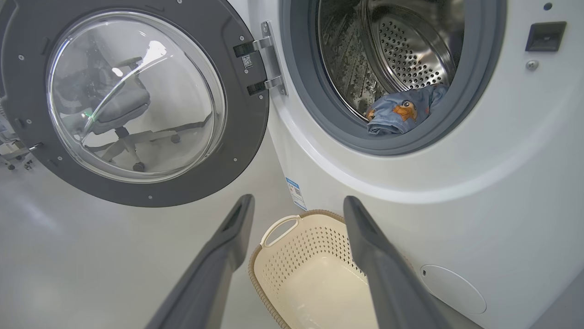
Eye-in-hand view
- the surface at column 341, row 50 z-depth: 51.8 centimeters
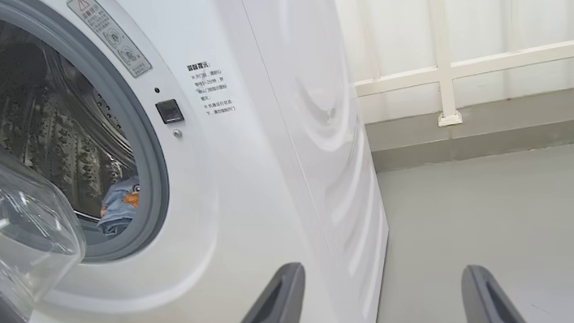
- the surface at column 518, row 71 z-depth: 103.8 centimeters
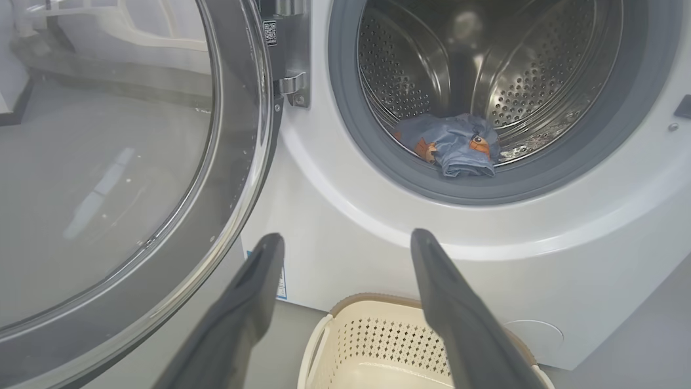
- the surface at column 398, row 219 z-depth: 42.8 centimeters
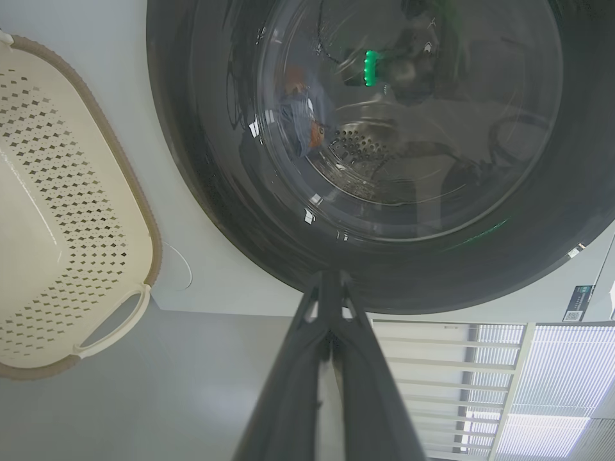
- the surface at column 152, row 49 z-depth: 29.0 centimeters
